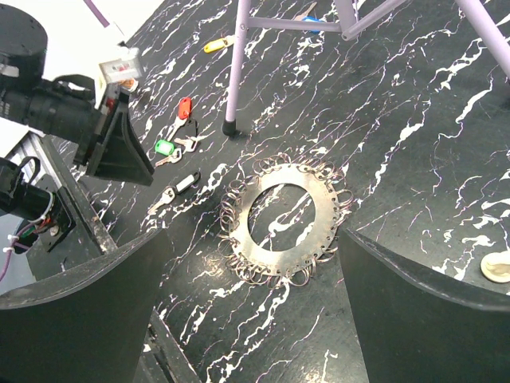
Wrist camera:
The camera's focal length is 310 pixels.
**with the silver key located at (169, 195) as reference, is the red-tagged key located at (185, 105) up or down in the image**
up

**Right or left: which way would the green-tagged key located at (165, 148) need to move to be horizontally centred in the frame?**
right

**Which lateral direction should the end effector move to get clear of the silver key located at (169, 195)?**
right

**Is the end effector offset to the right relative to the red-tagged key located at (185, 105)? (yes/no)**
Yes

